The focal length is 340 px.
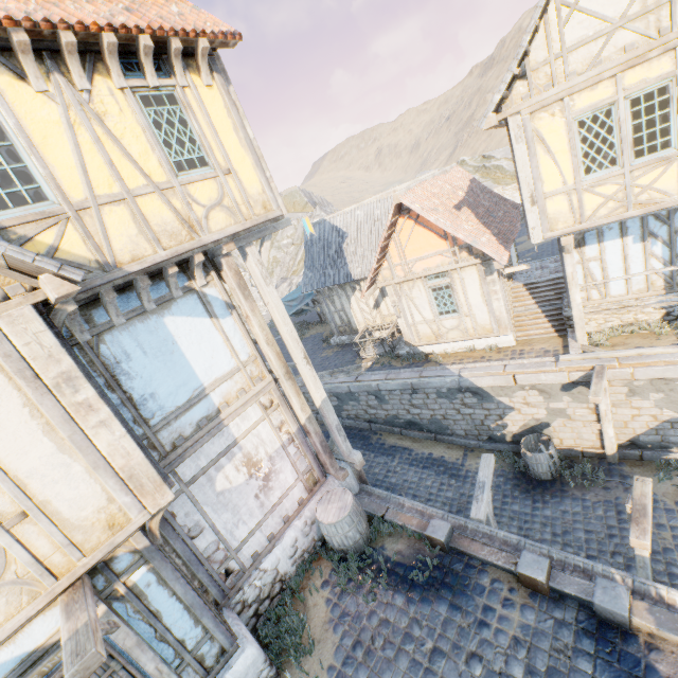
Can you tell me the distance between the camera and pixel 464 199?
13.6 metres

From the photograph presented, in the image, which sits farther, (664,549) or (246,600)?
(664,549)

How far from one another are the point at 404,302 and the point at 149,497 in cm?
1095

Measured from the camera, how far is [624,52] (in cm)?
649

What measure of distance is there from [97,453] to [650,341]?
13166 millimetres

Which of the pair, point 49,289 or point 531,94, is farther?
point 531,94

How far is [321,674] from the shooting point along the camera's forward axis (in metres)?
5.68

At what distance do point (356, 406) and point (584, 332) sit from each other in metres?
8.72

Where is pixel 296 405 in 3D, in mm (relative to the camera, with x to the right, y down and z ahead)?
(-968, 1493, 7645)

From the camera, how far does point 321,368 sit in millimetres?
17062

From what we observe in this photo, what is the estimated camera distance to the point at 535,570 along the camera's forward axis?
5469 mm

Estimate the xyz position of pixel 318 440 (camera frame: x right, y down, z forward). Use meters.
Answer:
(-0.49, 2.39, 8.02)

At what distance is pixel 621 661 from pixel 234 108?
10.5m

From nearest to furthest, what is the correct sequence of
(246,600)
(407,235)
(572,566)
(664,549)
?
(572,566) → (246,600) → (664,549) → (407,235)

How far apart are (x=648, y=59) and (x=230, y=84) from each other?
7.95 m

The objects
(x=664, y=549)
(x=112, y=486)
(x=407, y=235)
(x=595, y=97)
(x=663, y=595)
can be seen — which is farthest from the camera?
(x=407, y=235)

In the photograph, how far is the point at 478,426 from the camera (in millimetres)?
12430

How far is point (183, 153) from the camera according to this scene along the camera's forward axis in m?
5.63

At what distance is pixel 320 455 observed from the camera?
8.20 meters

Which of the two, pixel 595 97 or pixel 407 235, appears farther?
pixel 407 235

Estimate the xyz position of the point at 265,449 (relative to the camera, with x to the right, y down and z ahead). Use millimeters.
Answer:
(-1564, 2351, 7199)

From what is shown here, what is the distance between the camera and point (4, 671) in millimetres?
3799

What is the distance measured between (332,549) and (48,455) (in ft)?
19.8
